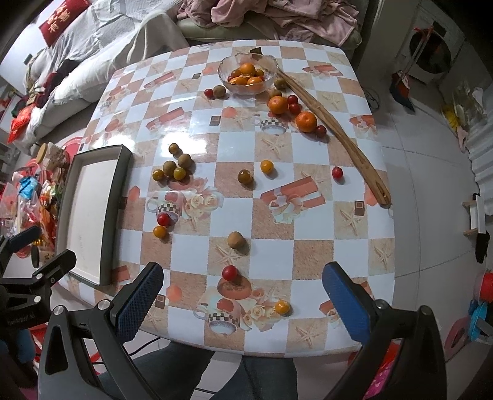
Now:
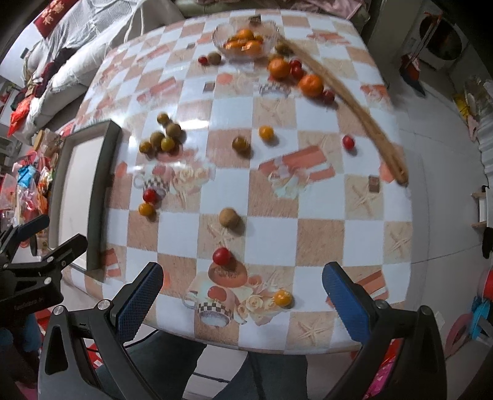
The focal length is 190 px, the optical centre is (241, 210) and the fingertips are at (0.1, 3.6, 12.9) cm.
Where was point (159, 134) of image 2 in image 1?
[172, 164]
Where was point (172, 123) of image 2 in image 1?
[183, 153]
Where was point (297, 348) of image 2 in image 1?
[296, 351]
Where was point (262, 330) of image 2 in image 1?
[264, 336]
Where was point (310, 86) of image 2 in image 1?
[305, 123]
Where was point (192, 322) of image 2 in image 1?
[202, 331]
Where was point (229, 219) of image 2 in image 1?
[237, 241]
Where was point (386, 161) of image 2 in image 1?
[370, 187]
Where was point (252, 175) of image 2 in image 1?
[255, 204]
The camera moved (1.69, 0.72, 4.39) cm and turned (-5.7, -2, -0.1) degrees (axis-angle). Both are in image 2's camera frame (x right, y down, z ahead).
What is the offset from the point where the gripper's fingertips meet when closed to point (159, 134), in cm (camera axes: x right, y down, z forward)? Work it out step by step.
Same point in image 1: (172, 164)
Lens distortion: too large to triangulate
Depth ~ 26.1 cm
Right of the camera ~ -12.9 cm
Down from the camera ~ -11.8 cm
Offset = (right, down, depth) - fingertips = (-12.9, -11.8, 26.1) - (0.1, 3.6, 12.9) = (-13.0, -15.4, 13.2) cm
Between the fingers? no
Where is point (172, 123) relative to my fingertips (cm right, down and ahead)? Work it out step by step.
Same point in image 1: (183, 153)
Lens distortion: too large to triangulate
Depth ~ 25.9 cm
Right of the camera ~ -10.7 cm
Down from the camera ~ -13.5 cm
Offset = (right, down, depth) - fingertips = (-10.7, -13.5, 25.9) - (0.1, 3.6, 12.9) = (-10.8, -17.1, 13.0) cm
Between the fingers? no
